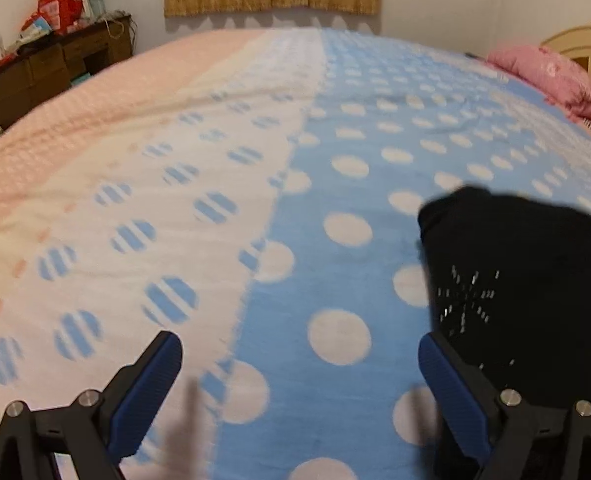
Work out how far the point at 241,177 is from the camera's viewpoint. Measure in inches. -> About 9.0 in
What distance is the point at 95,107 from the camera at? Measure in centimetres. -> About 35.6 cm
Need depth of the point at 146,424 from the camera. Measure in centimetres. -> About 7.2 cm
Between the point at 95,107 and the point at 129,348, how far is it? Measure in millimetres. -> About 411 mm
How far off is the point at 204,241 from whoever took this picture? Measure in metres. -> About 0.179 m
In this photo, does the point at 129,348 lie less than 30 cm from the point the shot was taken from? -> Yes
